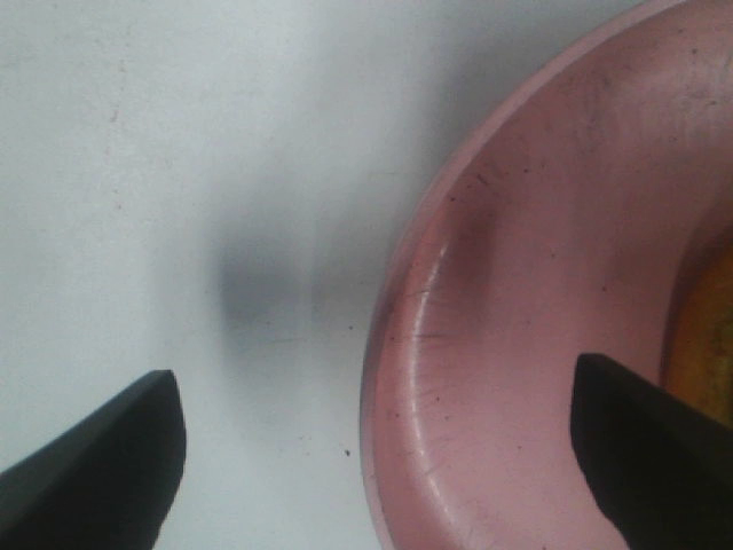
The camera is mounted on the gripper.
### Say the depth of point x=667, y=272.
16 cm

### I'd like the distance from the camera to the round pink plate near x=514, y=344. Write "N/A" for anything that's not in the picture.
16 cm

